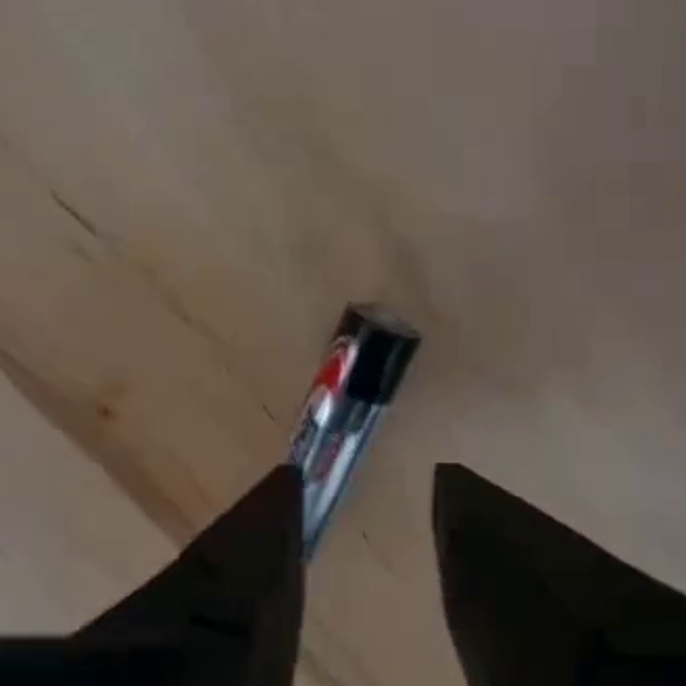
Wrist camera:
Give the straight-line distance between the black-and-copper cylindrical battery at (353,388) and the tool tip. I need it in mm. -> Distance is 18 millimeters.
